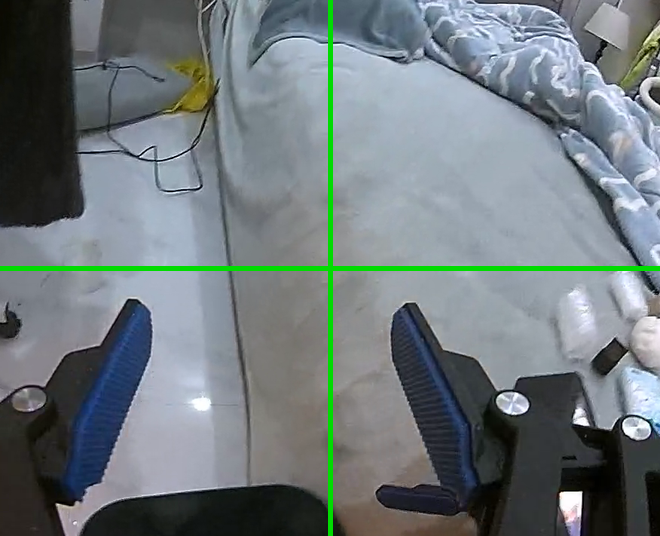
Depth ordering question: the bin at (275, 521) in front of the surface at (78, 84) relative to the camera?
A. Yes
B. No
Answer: A
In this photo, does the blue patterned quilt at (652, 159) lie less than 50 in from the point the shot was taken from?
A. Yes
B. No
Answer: A
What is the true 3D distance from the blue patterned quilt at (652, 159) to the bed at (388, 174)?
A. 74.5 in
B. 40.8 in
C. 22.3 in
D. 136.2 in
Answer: C
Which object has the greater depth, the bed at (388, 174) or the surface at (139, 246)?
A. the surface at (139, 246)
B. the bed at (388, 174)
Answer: A
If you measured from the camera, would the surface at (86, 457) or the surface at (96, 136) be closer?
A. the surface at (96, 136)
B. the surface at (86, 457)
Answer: B
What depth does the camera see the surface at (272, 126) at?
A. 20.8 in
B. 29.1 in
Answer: B
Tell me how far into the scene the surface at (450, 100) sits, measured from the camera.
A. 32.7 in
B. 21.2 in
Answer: A
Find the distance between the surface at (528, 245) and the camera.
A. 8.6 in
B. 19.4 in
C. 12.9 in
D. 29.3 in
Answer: B
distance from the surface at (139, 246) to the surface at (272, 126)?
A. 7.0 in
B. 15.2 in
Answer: B
